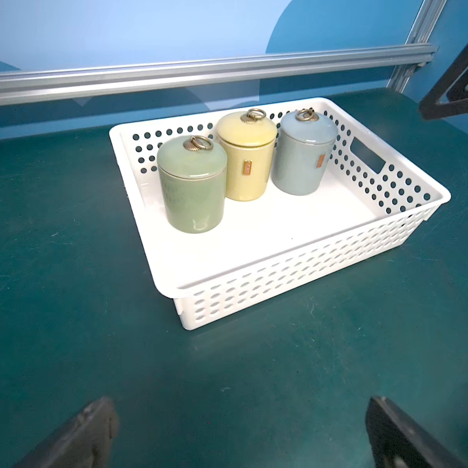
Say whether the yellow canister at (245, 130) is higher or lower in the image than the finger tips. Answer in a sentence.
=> The yellow canister at (245, 130) is higher in the image.
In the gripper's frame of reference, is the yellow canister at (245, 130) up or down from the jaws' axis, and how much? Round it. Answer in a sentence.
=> The up/down offset of the yellow canister at (245, 130) from the tool axis, in the tool frame, is 7 centimeters up.
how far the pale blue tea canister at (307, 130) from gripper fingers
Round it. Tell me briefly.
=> approx 33 centimeters
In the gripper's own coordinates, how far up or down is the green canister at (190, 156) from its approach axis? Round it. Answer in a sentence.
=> For the arm to point straight at the green canister at (190, 156), its up/down shift in the tool frame is 5 centimeters up.
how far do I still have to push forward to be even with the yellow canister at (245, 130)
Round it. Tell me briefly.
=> 29 centimeters.
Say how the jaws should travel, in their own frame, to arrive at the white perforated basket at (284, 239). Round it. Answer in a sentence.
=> You'd move 5 centimeters to the right, 5 centimeters down and 25 centimeters forward.
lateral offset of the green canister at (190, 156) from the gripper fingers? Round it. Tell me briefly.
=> Looks like 5 centimeters to the left.
